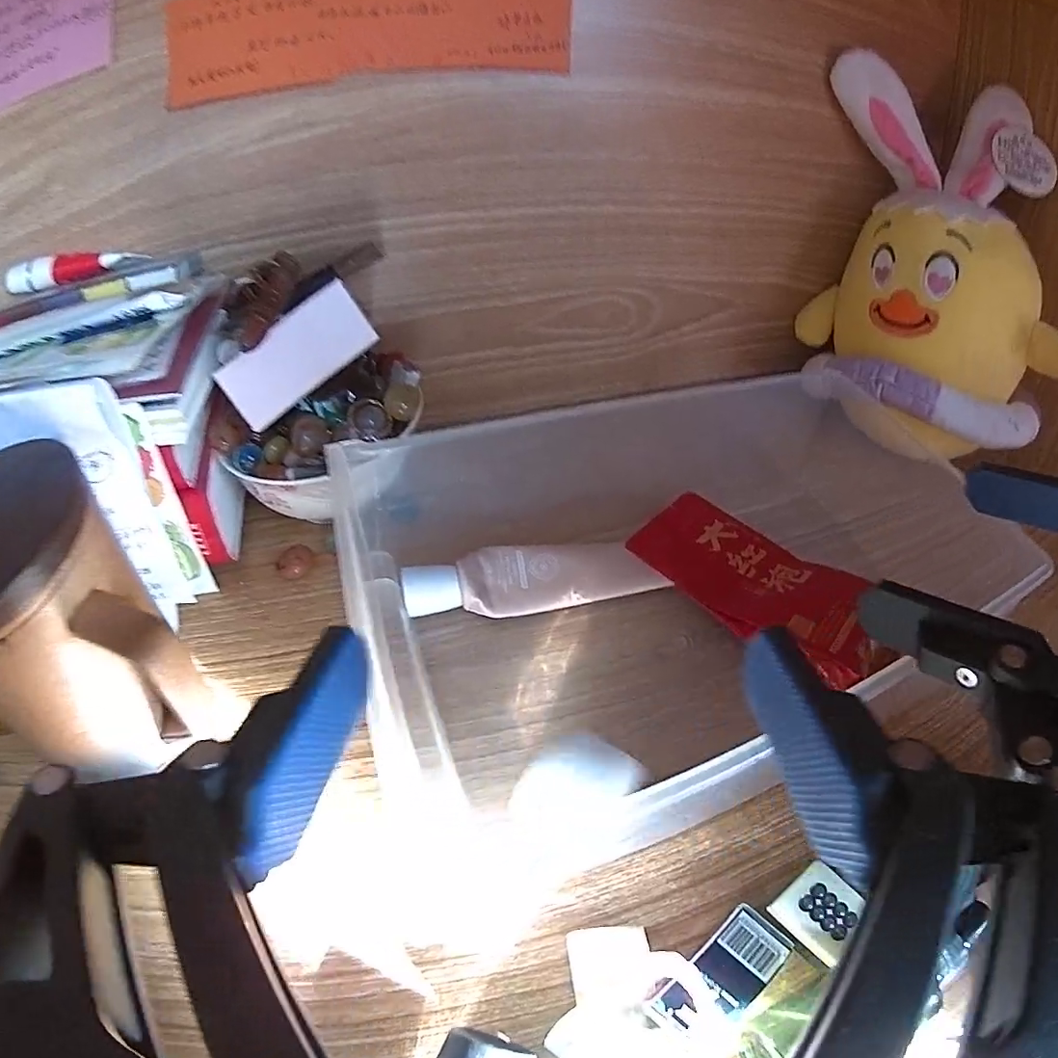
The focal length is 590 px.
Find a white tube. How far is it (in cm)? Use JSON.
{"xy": [550, 576], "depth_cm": 25.6}
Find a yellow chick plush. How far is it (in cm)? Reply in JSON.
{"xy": [931, 319], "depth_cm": 29.2}
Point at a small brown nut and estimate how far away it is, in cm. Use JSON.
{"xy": [294, 563], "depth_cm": 26.4}
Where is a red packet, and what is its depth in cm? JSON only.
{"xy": [753, 585], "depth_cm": 25.2}
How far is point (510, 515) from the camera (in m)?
0.267
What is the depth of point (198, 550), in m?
0.235
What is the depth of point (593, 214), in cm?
32.0
